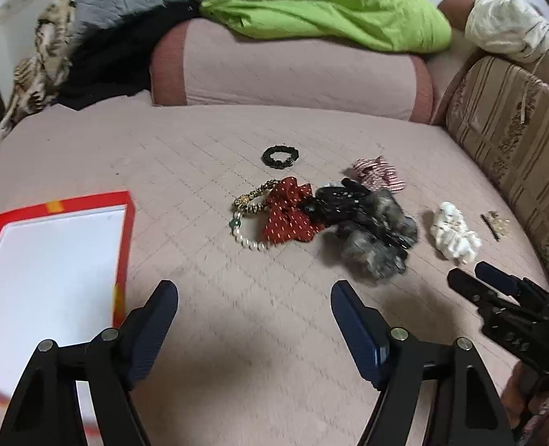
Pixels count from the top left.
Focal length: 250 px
(1) Point (94, 100) is how far from the camera? (Unit: mm) Use a full sentence.
Solution: The camera sees point (94, 100) at a depth of 452mm.
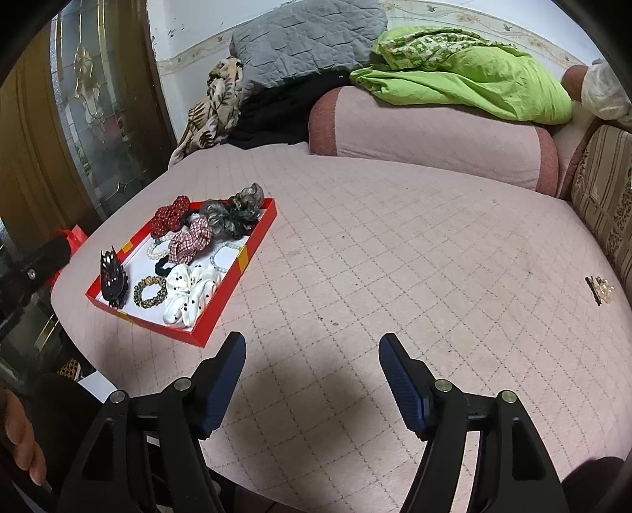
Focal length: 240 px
(2) Point (459, 253) is how far from the camera? (Unit: mm) Use a full sentence.
Solution: The camera sees point (459, 253) at a depth of 303mm.
